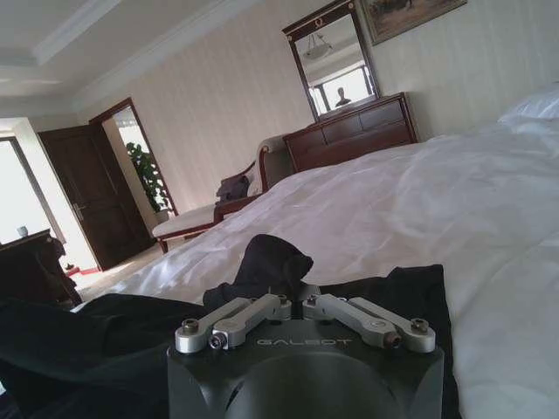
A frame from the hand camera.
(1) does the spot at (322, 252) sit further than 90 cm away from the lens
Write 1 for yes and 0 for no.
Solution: 0
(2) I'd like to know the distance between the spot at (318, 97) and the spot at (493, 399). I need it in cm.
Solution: 351.0 cm.
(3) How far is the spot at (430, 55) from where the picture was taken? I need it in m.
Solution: 3.004 m.
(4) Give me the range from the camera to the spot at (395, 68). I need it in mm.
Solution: 3149 mm.
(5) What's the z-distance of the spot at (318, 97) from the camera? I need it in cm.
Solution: 346.4 cm.
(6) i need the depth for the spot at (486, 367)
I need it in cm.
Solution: 23.8 cm.
